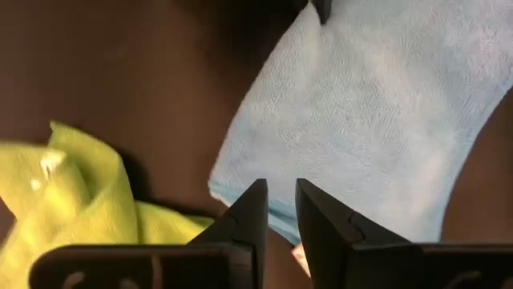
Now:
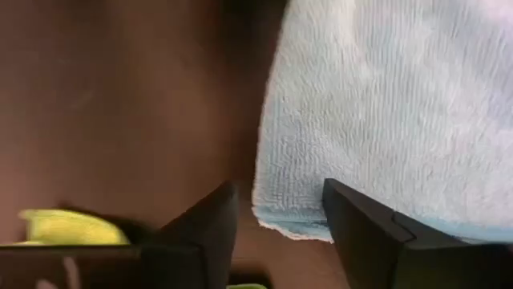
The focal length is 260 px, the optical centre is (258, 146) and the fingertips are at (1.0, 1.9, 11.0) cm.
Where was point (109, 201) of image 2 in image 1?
[114, 133]
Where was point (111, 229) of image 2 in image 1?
[113, 154]
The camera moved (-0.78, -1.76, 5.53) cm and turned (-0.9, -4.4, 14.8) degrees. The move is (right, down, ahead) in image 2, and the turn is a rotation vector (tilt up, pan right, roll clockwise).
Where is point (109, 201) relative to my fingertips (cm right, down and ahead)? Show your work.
Same point in image 1: (114, 133)
Lens distortion: small
Without the rotation = (114, 133) rotated by (0.9, 4.4, -14.8) degrees = (140, 163)
Shift in y = 163 - 201 = -38 px
Pixels from centre = 163 - 146 = 17 px
Depth = (focal length · move down - pixels from centre · move ahead) / shift = (260 · (-1.76) - 17 · 5.53) / (-38) = (-457.6 - 94.01) / (-38) = -551.61 / (-38) = 14.5 cm
Right of the camera = (x - centre x) · depth / focal length = (109 - 258) · 14.5 / 260 = -8.3 cm
Down from the camera = (y - centre y) · depth / focal length = (201 - 146) · 14.5 / 260 = 3.1 cm
Offset = (right, down, depth) - fingertips = (-8.3, 3.1, 14.5) - (1.0, 1.9, 11.0) = (-9.3, 1.2, 3.5) cm
Would closing now pinch that exact spot? no
